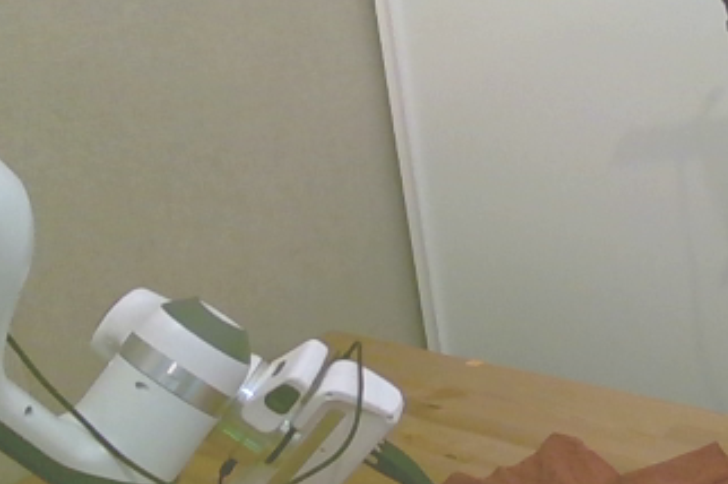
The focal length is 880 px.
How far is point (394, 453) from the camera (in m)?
0.812
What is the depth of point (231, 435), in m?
0.773
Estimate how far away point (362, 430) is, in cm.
78.3
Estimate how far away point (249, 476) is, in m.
0.824
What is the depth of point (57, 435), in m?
0.623
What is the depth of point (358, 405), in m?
0.771
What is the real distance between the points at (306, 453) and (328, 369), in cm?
8.6
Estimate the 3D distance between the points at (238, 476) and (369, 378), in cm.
16.6
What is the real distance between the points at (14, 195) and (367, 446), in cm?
38.5
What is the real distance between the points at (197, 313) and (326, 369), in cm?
13.6
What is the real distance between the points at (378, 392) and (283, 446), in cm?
10.0
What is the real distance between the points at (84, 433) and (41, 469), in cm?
4.2
